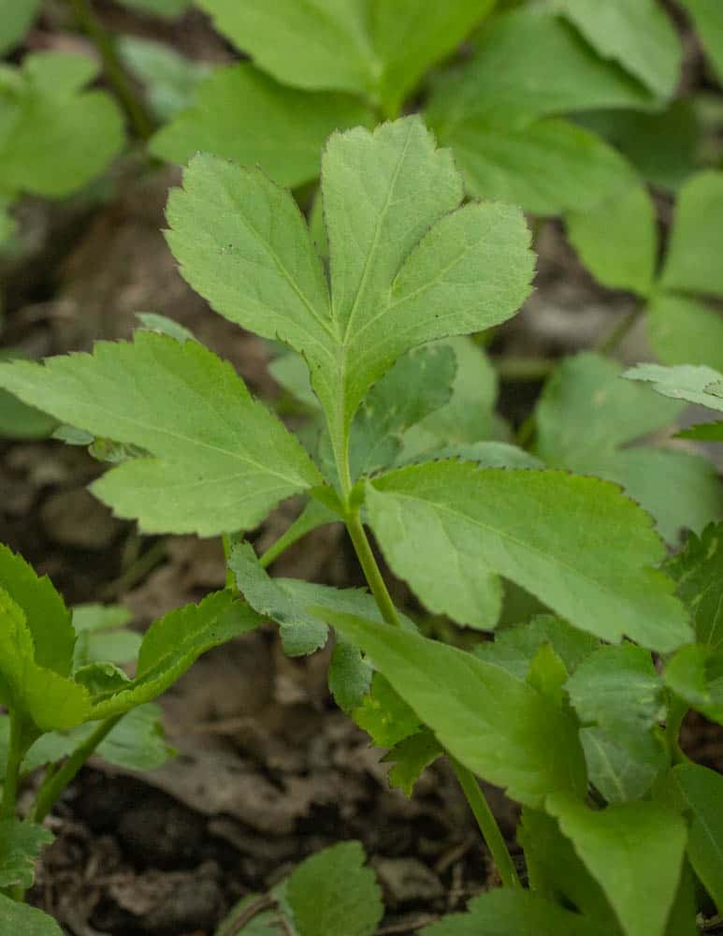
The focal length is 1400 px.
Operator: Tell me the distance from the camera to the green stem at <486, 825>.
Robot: approximately 27.1 centimetres
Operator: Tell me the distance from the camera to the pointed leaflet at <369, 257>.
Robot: approximately 27.6 centimetres
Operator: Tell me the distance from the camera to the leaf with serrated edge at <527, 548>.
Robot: approximately 24.9 centimetres
